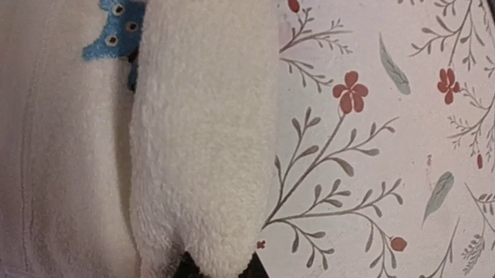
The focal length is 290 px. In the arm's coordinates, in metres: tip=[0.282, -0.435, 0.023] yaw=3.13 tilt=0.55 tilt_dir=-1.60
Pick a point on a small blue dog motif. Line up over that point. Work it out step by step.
Small blue dog motif: pixel (118, 41)
Where the gripper would land: (220, 242)
Offset right in the picture ≈ -0.039 m
Offset up in the picture ≈ 0.082 m
Picture right, in the arm's axes = (cos(yaw), sin(yaw)) = (cos(3.13), sin(3.13)) = (-1.000, 0.012)
Picture up, in the arm's axes = (-sin(yaw), cos(yaw)) = (-0.012, -1.000)
Move = offset right × picture right + offset up × picture up = -0.039 × (-1.000, 0.012) + 0.082 × (-0.012, -1.000) = (0.038, -0.082) m
New position = tip + move = (0.282, -0.435) + (0.038, -0.082) = (0.320, -0.517) m
Length of the move = √(0.038² + (-0.082)²) = 0.090 m
Lined up to begin with (within 0.02 m)? 0.090 ≥ 0.02, so no
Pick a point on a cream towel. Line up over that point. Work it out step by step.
Cream towel: pixel (53, 99)
Where the gripper would land: (220, 242)
Offset right in the picture ≈ -0.065 m
Offset up in the picture ≈ 0.059 m
Picture right, in the arm's axes = (cos(yaw), sin(yaw)) = (cos(3.13), sin(3.13)) = (-1.000, 0.012)
Picture up, in the arm's axes = (-sin(yaw), cos(yaw)) = (-0.012, -1.000)
Move = offset right × picture right + offset up × picture up = -0.065 × (-1.000, 0.012) + 0.059 × (-0.012, -1.000) = (0.064, -0.060) m
New position = tip + move = (0.282, -0.435) + (0.064, -0.060) = (0.346, -0.495) m
Length of the move = √(0.064² + (-0.060)²) = 0.088 m
Lined up to begin with (within 0.02 m)? 0.088 ≥ 0.02, so no
